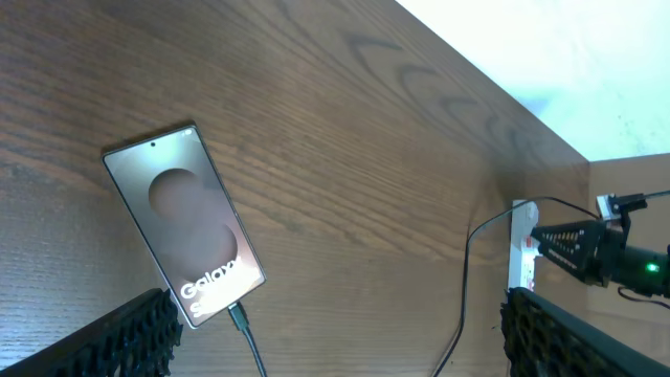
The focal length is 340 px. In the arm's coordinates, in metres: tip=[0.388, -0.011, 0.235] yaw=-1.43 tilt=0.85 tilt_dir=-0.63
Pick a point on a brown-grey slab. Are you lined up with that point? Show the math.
Brown-grey slab: pixel (183, 224)
Where the gripper would land, going straight down: (156, 252)
Offset right in the image ≈ 0.019 m
Offset up in the image ≈ 0.023 m
Image right, in the arm's axes = (cos(yaw), sin(yaw)) = (cos(-1.43), sin(-1.43)) = (0.140, -0.990)
Image up, in the arm's axes = (-sin(yaw), cos(yaw)) = (0.990, 0.140)
Move = offset right * image right + offset up * image up = 0.019 * (0.140, -0.990) + 0.023 * (0.990, 0.140) = (0.025, -0.016) m
New position = tip + move = (0.388, -0.011) + (0.025, -0.016) = (0.413, -0.027) m
Distance to move = sqrt(0.025^2 + (-0.016)^2) = 0.030 m
Lined up (within 0.02 m)? 0.030 >= 0.02, so no
